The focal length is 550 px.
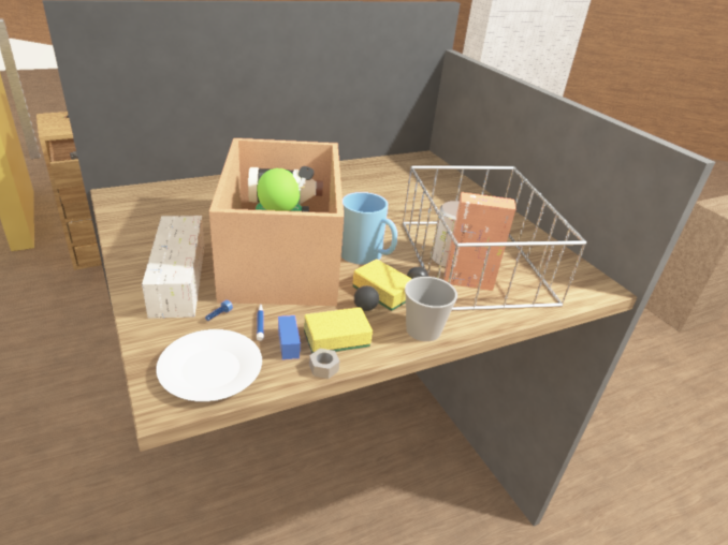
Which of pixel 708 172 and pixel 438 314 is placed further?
pixel 708 172

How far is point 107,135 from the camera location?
45.40 inches

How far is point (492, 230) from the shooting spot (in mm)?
936

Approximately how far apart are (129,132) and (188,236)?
15.20 inches

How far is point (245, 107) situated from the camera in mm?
1255

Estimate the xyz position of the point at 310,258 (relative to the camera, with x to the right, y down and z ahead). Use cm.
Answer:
(-8.4, -2.3, 86.7)

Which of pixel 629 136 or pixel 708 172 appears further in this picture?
pixel 629 136

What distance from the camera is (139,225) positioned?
1085 mm

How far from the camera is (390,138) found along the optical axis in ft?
4.845

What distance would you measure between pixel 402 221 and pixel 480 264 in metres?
0.268

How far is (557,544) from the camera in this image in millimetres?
1397

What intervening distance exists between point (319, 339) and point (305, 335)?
0.183 feet

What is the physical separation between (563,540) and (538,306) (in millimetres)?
795

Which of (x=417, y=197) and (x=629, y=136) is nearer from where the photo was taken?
(x=629, y=136)

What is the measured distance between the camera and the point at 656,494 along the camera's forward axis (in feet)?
5.099

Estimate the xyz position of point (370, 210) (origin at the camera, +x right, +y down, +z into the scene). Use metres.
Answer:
(0.013, -0.119, 1.062)

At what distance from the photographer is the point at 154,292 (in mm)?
828

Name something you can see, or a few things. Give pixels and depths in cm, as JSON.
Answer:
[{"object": "cup", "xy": [425, 317], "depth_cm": 83.1}, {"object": "plate", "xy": [208, 365], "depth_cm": 77.6}, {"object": "box", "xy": [174, 267], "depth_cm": 86.0}, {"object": "sponge", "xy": [337, 330], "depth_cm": 81.9}]
